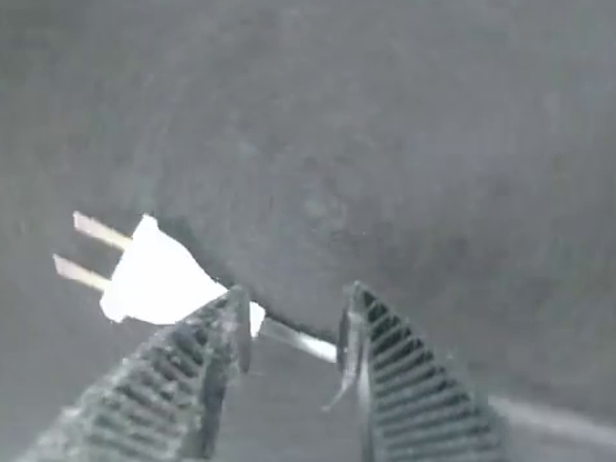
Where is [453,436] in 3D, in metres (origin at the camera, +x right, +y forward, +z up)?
(0.021, 0.088, -0.030)

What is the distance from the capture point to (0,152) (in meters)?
0.147

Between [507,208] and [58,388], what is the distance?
13.3 centimetres

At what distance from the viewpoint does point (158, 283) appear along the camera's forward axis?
15.8cm

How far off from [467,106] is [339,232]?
0.044 metres

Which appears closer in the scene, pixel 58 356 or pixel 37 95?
pixel 37 95

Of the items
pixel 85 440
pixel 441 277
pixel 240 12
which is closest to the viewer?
pixel 85 440

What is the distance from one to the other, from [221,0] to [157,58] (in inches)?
0.79

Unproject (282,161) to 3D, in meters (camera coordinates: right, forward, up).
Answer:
(-0.006, 0.147, 0.017)

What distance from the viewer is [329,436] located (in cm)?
17.4

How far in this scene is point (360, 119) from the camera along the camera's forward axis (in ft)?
0.470

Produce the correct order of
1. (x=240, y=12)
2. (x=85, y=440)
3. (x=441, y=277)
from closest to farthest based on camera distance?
(x=85, y=440) → (x=240, y=12) → (x=441, y=277)

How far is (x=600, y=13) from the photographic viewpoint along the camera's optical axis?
0.445 feet

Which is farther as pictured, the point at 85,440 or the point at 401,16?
the point at 401,16

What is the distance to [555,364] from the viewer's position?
0.165 metres

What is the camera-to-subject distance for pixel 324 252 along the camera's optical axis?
155 millimetres

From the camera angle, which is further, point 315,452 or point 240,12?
point 315,452

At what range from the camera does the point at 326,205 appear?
0.494ft

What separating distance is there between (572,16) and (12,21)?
0.128 metres

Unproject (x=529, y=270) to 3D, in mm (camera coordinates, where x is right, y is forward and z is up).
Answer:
(57, 156, -10)

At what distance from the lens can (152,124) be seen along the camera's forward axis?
0.473 feet

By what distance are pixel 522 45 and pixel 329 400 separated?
0.346ft
